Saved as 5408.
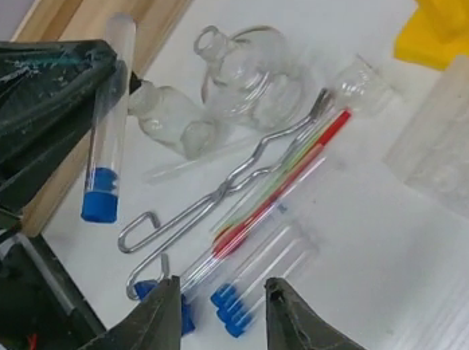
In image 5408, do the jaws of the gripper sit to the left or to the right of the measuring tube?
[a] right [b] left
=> a
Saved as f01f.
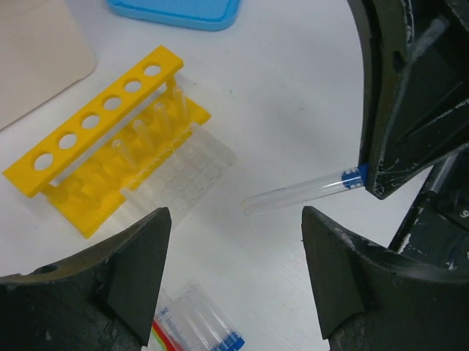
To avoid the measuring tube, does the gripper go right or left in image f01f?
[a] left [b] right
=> a
